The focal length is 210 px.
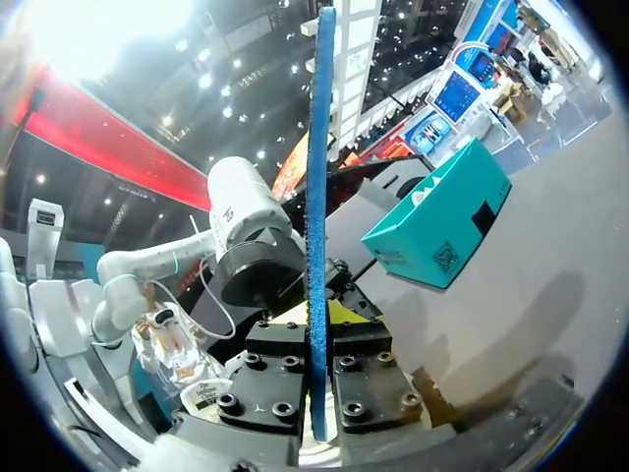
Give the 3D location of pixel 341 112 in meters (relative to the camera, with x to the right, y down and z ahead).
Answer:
(0.813, -4.077, 6.667)

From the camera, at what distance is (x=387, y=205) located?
822mm

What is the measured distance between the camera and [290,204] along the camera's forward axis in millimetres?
2732

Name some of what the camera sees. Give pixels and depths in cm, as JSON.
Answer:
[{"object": "insole", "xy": [316, 196], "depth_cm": 7.9}]

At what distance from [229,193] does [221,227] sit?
5.2 cm

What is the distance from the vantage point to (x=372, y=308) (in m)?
0.17

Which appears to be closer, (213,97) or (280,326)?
(280,326)

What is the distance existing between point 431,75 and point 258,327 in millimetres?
9607

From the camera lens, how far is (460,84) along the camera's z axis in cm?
394.3

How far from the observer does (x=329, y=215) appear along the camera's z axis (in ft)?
8.63

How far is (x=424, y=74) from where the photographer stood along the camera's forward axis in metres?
6.07

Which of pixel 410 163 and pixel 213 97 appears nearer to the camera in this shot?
pixel 410 163

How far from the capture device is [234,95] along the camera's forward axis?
14.547ft

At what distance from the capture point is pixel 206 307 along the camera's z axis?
2.56 m

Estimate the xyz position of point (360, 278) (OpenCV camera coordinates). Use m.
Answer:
(0.180, 0.228, 0.877)

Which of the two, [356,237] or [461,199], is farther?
[356,237]

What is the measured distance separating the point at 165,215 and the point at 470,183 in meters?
7.11

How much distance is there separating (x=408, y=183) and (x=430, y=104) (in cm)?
535.0
